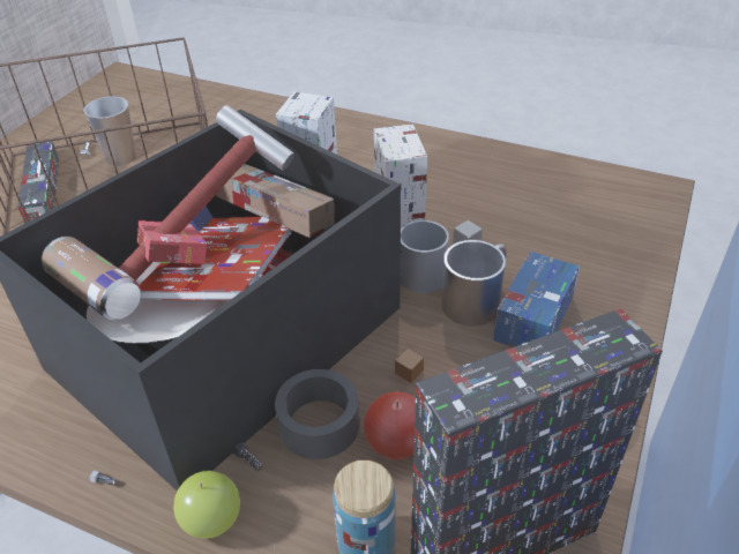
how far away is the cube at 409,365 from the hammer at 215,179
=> 344 mm
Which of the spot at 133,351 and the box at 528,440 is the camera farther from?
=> the spot at 133,351
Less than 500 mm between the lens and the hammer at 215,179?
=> no
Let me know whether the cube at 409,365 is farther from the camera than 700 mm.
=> yes
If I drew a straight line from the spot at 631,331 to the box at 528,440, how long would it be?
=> 128 mm
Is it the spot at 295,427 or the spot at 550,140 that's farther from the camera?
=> the spot at 550,140
